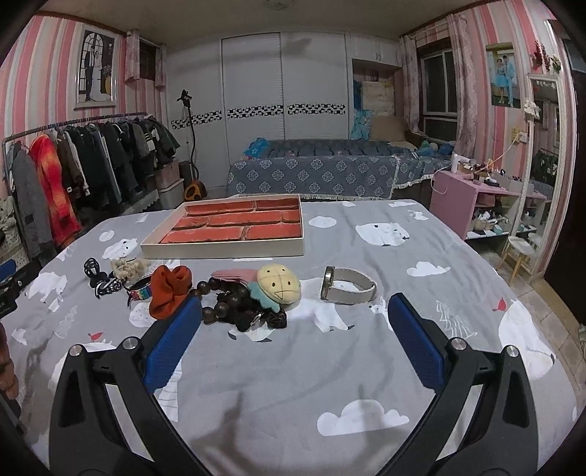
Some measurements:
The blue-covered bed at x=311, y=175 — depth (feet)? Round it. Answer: 5 ft
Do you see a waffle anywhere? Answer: no
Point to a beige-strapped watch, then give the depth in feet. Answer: not in view
